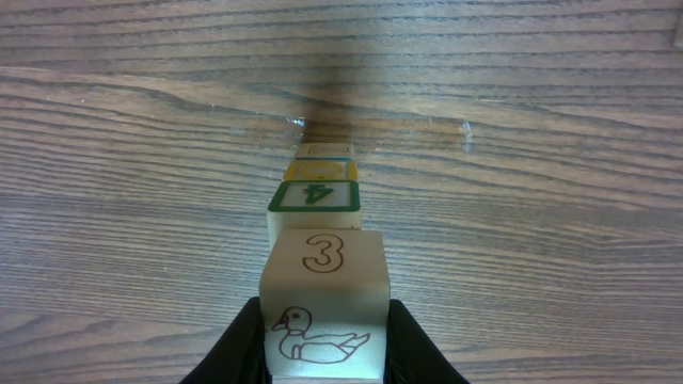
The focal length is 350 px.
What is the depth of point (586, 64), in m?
0.172
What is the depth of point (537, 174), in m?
0.193
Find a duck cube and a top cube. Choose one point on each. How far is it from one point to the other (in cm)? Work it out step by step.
Duck cube: at (323, 288), depth ≈ 7.6 cm
Top cube: at (314, 150), depth ≈ 16.9 cm
Offset across the image ≈ 4.2 cm
Depth offset = 16.9 − 7.6 = 9.3 cm
Straight-line distance = √(offset across the image² + depth offset²) = √(4.2² + 9.3²) = 10.2 cm
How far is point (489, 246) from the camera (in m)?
0.209
